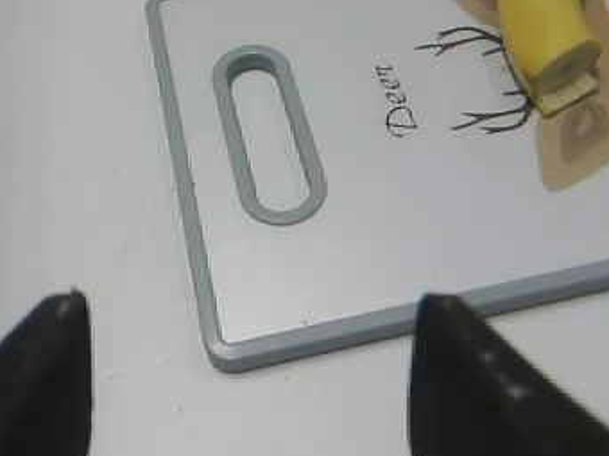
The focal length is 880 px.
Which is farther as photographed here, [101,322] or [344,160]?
[344,160]

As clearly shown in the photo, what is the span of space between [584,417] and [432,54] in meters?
0.357

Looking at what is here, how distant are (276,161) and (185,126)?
0.049m

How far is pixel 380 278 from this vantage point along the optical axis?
368 mm

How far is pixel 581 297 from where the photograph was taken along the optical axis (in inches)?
14.59

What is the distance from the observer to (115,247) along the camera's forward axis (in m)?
0.384

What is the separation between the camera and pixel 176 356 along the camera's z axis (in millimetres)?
358

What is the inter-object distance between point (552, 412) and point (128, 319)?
29.3cm

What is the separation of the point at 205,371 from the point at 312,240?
0.232ft

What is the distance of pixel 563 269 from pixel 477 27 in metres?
0.136

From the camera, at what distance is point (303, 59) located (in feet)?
1.422

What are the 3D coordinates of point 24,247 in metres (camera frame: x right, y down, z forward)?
(-0.124, 0.009, 0.385)

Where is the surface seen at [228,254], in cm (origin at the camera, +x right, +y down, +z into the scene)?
(-3.2, 1.1, 37.5)

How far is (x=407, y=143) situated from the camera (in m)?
0.404

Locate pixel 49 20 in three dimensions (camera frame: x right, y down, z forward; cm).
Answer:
(-13.8, -11.2, 45.9)

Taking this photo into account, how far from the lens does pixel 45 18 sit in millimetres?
460

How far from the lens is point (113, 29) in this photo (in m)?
0.455

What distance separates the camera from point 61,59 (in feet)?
1.456

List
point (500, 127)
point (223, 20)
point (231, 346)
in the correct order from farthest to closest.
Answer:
1. point (223, 20)
2. point (500, 127)
3. point (231, 346)

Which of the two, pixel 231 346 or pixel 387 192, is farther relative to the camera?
pixel 387 192

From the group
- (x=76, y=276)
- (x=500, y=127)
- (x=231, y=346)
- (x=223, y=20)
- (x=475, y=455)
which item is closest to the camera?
(x=475, y=455)

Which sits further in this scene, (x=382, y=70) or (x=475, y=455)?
(x=382, y=70)

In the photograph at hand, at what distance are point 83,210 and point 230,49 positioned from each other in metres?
0.113
